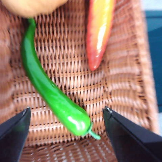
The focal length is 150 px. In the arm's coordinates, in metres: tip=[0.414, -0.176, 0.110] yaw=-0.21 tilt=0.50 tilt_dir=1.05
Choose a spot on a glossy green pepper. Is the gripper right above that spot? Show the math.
Glossy green pepper: pixel (48, 91)
Going straight down, the gripper lands at: (61, 108)
Gap right in the picture ≈ -0.016 m
Gap up in the picture ≈ 0.020 m
Picture right, in the arm's axes = (cos(yaw), sin(yaw)) = (cos(-0.21), sin(-0.21)) = (0.978, -0.208)
Picture up, in the arm's axes = (-sin(yaw), cos(yaw)) = (0.208, 0.978)
Move = gap right · picture right + gap up · picture up = -0.016 · (0.978, -0.208) + 0.020 · (0.208, 0.978) = (-0.011, 0.023) m
Goal = tip + move = (0.414, -0.176) + (-0.011, 0.023) = (0.403, -0.153) m
Distance to move = √((-0.011)² + 0.023²) = 0.025 m
Lined up (within 0.02 m)? 0.025 ≥ 0.02, so no
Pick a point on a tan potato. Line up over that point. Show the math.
Tan potato: pixel (31, 5)
Going straight down, the gripper lands at: (61, 108)
Gap right in the picture ≈ -0.036 m
Gap up in the picture ≈ 0.122 m
Picture right, in the arm's axes = (cos(yaw), sin(yaw)) = (cos(-0.21), sin(-0.21)) = (0.978, -0.208)
Picture up, in the arm's axes = (-sin(yaw), cos(yaw)) = (0.208, 0.978)
Move = gap right · picture right + gap up · picture up = -0.036 · (0.978, -0.208) + 0.122 · (0.208, 0.978) = (-0.010, 0.127) m
Goal = tip + move = (0.414, -0.176) + (-0.010, 0.127) = (0.404, -0.049) m
Distance to move = √((-0.010)² + 0.127²) = 0.127 m
Lined up already (within 0.02 m)? 0.127 ≥ 0.02, so no
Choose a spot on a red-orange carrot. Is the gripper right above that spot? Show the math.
Red-orange carrot: pixel (98, 30)
Going straight down, the gripper lands at: (61, 108)
Gap right in the picture ≈ 0.053 m
Gap up in the picture ≈ 0.102 m
Picture right, in the arm's axes = (cos(yaw), sin(yaw)) = (cos(-0.21), sin(-0.21)) = (0.978, -0.208)
Picture up, in the arm's axes = (-sin(yaw), cos(yaw)) = (0.208, 0.978)
Move = gap right · picture right + gap up · picture up = 0.053 · (0.978, -0.208) + 0.102 · (0.208, 0.978) = (0.073, 0.089) m
Goal = tip + move = (0.414, -0.176) + (0.073, 0.089) = (0.487, -0.087) m
Distance to move = √(0.073² + 0.089²) = 0.115 m
Lined up (within 0.02 m)? 0.115 ≥ 0.02, so no
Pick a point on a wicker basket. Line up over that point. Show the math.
Wicker basket: pixel (119, 84)
Going straight down, the gripper lands at: (61, 108)
Gap right in the picture ≈ 0.085 m
Gap up in the picture ≈ 0.031 m
Picture right, in the arm's axes = (cos(yaw), sin(yaw)) = (cos(-0.21), sin(-0.21)) = (0.978, -0.208)
Picture up, in the arm's axes = (-sin(yaw), cos(yaw)) = (0.208, 0.978)
Move = gap right · picture right + gap up · picture up = 0.085 · (0.978, -0.208) + 0.031 · (0.208, 0.978) = (0.090, 0.013) m
Goal = tip + move = (0.414, -0.176) + (0.090, 0.013) = (0.504, -0.163) m
Distance to move = √(0.090² + 0.013²) = 0.091 m
Lined up already (within 0.02 m)? 0.091 ≥ 0.02, so no
